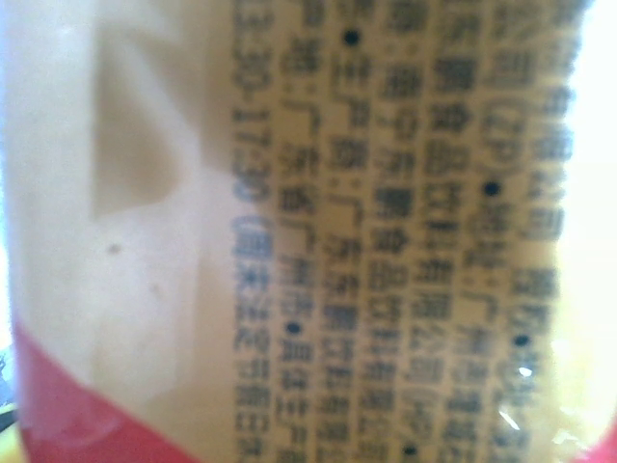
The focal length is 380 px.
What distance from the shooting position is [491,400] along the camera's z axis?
0.056 m

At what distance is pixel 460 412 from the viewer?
0.056 metres

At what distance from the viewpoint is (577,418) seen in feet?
0.179

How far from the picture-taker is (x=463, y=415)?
0.183 feet
